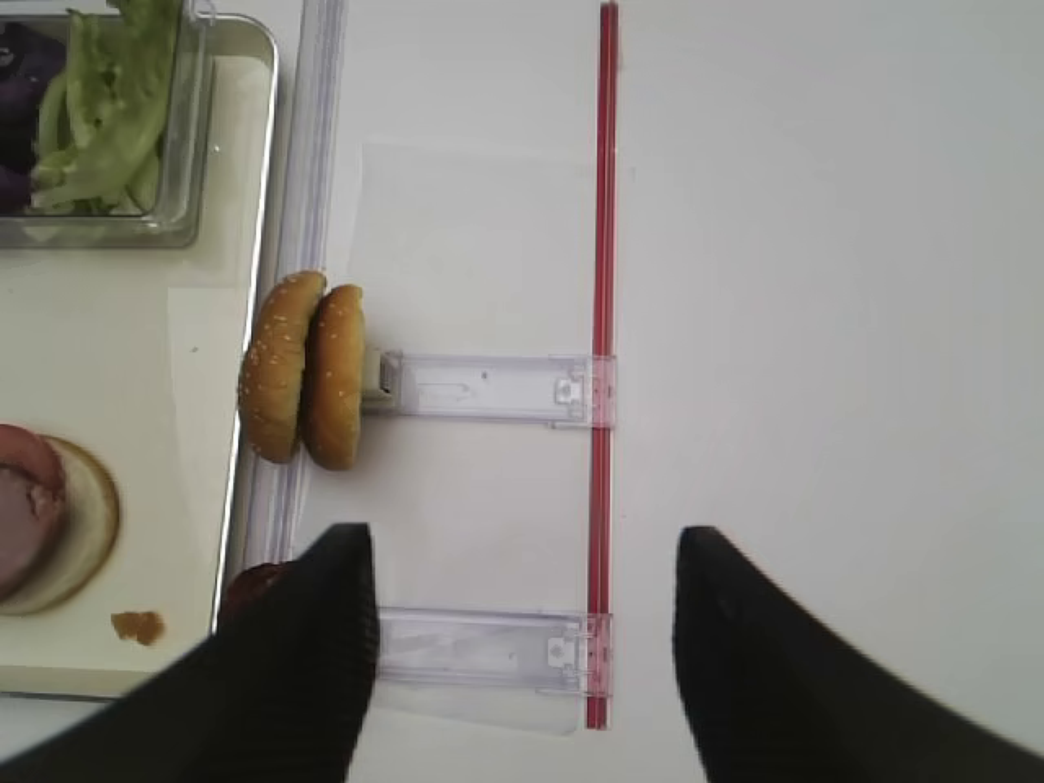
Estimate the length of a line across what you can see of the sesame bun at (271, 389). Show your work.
Real span ≈ 8.2 cm
Edge pixels: (260, 454), (292, 274)
Apparent span = sqrt((292 - 260)^2 + (454 - 274)^2) = 183 px
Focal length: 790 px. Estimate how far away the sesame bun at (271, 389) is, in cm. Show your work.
Depth = focal length * real span / apparent span = 790 * 8.2 / 183 = 35.4 cm
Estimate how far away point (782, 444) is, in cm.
41.4
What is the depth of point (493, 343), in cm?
43.1
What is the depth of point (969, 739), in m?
0.067
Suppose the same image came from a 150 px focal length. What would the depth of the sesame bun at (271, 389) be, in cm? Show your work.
Depth = focal length * real span / apparent span = 150 * 8.2 / 183 = 6.7 cm
